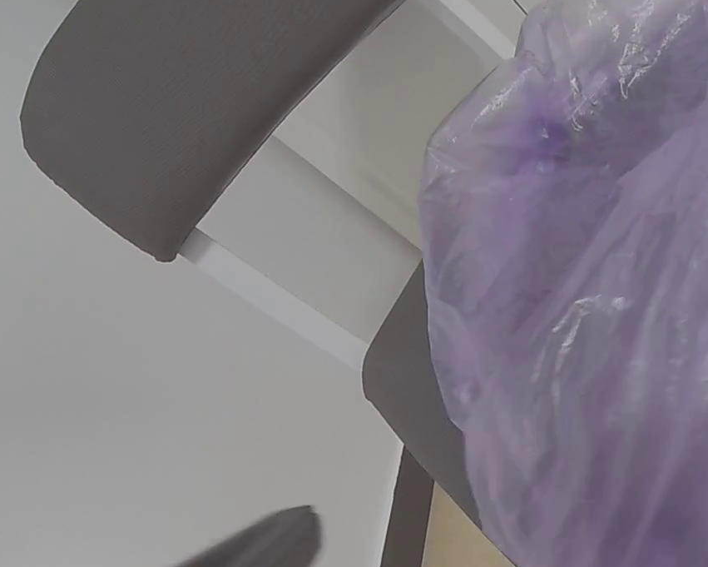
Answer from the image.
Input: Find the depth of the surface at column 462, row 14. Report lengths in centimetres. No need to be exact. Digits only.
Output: 39
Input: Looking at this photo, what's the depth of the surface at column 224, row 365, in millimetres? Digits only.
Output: 727
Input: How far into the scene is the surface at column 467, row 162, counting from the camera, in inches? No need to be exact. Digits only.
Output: 8
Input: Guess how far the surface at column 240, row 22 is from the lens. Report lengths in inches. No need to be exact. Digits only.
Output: 13
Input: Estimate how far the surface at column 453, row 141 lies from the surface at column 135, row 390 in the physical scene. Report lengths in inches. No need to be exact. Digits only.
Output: 24
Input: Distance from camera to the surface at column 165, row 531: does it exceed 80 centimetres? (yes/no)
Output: no
